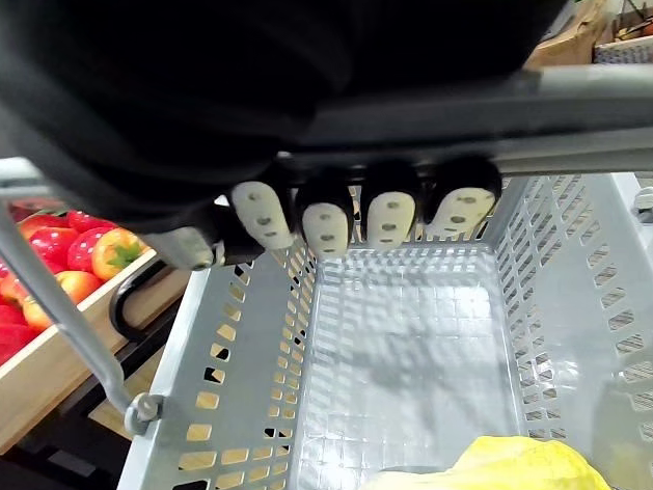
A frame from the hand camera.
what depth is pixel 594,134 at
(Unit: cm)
6.6 cm
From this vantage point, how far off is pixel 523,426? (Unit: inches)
11.4 in
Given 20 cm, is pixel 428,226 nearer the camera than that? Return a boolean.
true
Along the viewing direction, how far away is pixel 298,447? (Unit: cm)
28.5 cm
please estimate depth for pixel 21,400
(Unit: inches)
12.3 in
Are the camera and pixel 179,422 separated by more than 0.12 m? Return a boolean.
true
